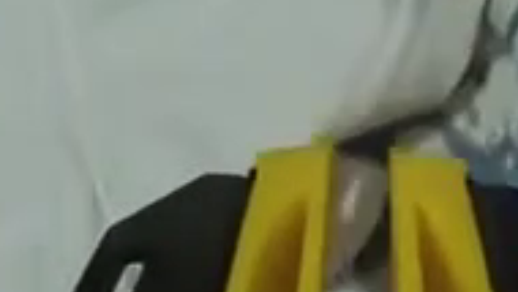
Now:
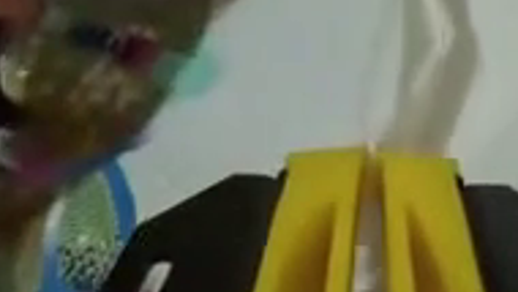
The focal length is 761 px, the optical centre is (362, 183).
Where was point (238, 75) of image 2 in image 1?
out of view
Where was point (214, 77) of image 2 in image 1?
out of view
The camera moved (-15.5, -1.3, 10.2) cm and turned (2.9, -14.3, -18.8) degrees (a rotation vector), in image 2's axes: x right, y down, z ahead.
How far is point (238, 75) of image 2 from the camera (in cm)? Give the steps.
In image 1: out of view, so can't triangulate
Depth ≈ 32.0 cm
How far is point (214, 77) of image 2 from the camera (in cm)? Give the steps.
In image 1: out of view, so can't triangulate
Depth ≈ 32.5 cm
